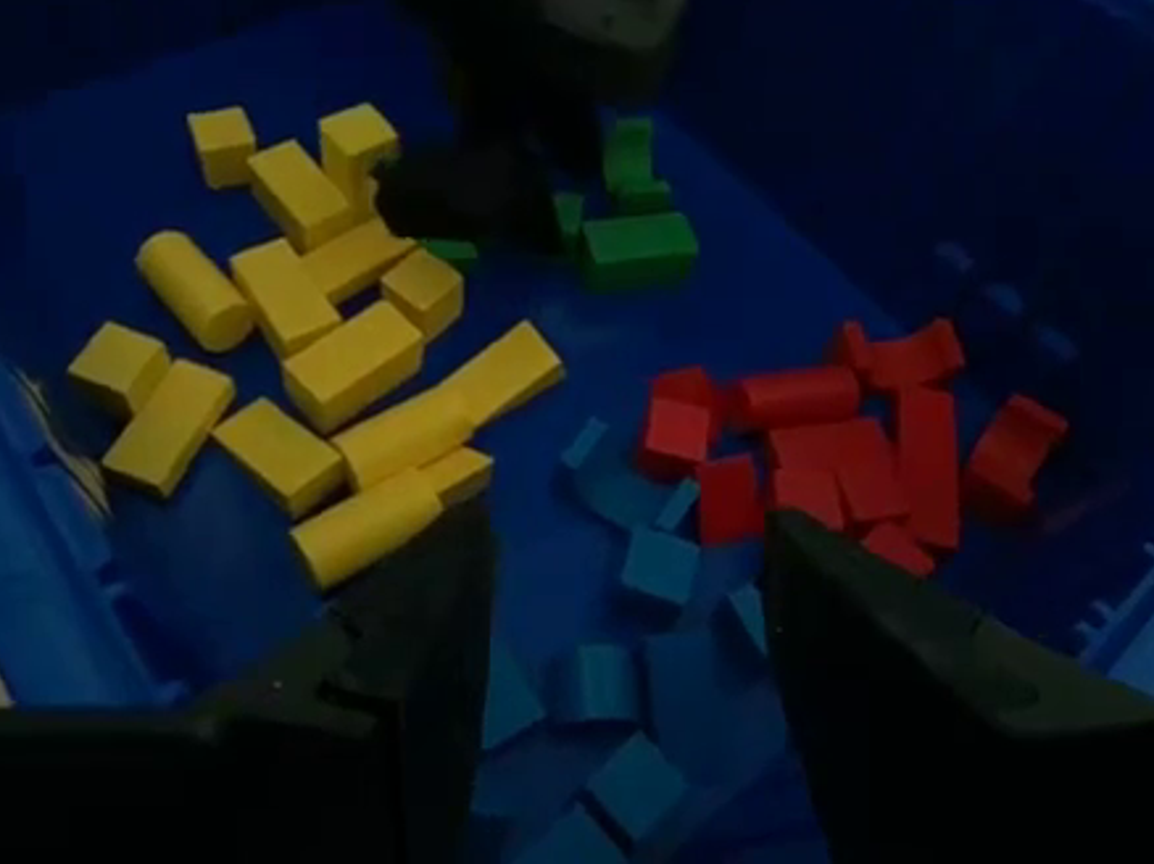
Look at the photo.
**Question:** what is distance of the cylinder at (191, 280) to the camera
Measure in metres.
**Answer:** Approx. 0.408 m.

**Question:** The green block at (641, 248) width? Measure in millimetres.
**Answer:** Approx. 38 mm.

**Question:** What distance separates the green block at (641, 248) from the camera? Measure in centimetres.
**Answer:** Approx. 46.3 cm.

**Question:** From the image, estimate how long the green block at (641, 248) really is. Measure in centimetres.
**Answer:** Approx. 6.1 cm.

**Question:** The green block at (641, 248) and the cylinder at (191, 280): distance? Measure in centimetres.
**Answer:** Approx. 23.0 cm.

